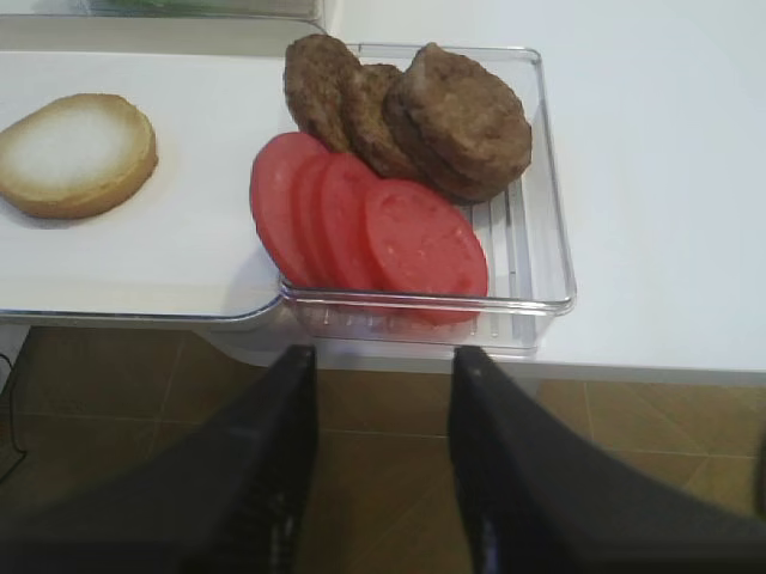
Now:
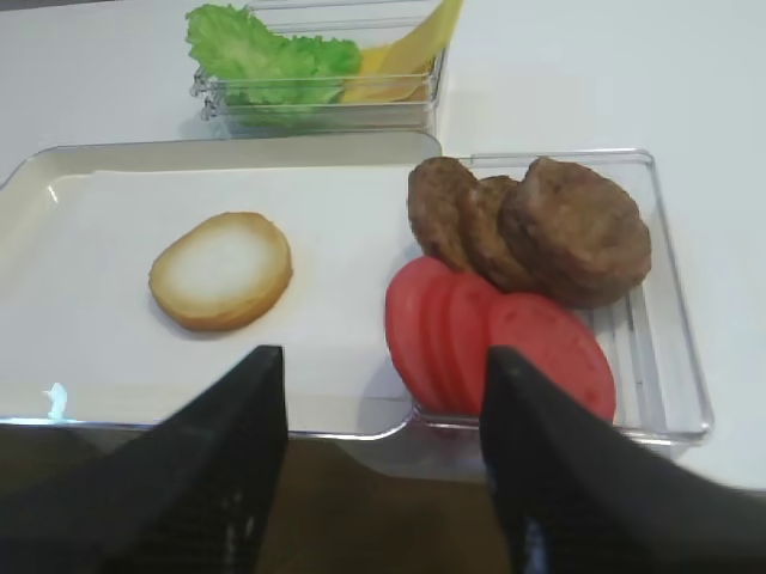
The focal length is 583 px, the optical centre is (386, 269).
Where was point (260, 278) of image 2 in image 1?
[118, 162]
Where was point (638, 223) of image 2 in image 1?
[521, 120]
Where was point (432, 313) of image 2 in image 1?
[304, 189]
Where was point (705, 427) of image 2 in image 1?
[568, 298]
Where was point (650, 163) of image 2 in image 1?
[537, 61]
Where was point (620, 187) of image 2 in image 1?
[506, 84]
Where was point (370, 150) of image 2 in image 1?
[252, 38]
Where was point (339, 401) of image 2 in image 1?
[205, 292]
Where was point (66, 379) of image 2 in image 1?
out of view
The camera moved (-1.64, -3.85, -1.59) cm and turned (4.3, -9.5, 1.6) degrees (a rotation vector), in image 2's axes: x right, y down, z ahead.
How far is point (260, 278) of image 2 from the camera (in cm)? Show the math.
In image 1: (118, 162)
Lens distortion: small
Corrected for the turn = (118, 162) rotated by (-4.3, 9.5, -1.6) degrees = (228, 217)
Parallax in y = 217 - 278 = -61 px
Pixels from centre = 217 - 269 = -52 px
Depth = (focal length * move down - pixels from centre * move ahead) / parallax = (583 * (-3.85) - (-52) * (-1.59)) / (-61) = (-2244.55 - 82.68) / (-61) = -2327.23 / (-61) = 38.2 cm
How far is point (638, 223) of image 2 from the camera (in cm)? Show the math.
In image 1: (521, 120)
Lens distortion: small
Corrected for the turn = (521, 120) rotated by (-4.3, 9.5, -1.6) degrees = (621, 154)
Parallax in y = 154 - 223 = -69 px
Pixels from centre = 154 - 269 = -115 px
Depth = (focal length * move down - pixels from centre * move ahead) / parallax = (583 * (-3.85) - (-115) * (-1.59)) / (-69) = (-2244.55 - 182.85) / (-69) = -2427.4 / (-69) = 35.2 cm
